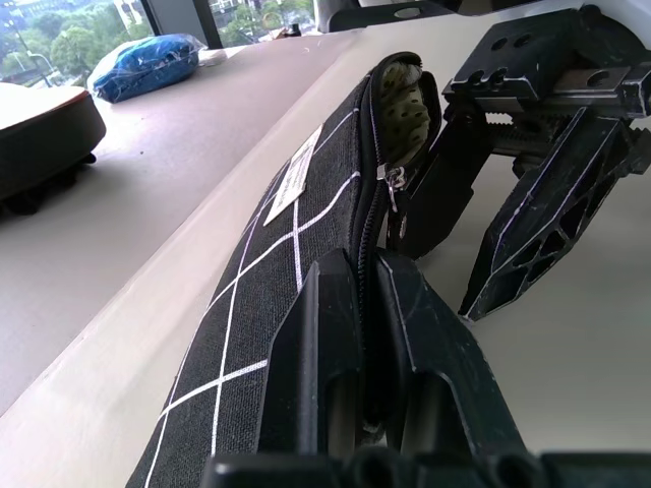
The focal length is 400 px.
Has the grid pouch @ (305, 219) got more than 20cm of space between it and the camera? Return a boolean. false
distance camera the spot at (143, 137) approx. 44.0cm
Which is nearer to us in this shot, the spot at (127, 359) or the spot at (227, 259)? the spot at (127, 359)
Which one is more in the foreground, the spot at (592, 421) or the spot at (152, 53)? the spot at (592, 421)
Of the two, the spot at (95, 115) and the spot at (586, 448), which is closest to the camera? the spot at (586, 448)
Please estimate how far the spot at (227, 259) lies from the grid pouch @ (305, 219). approx. 12.4cm
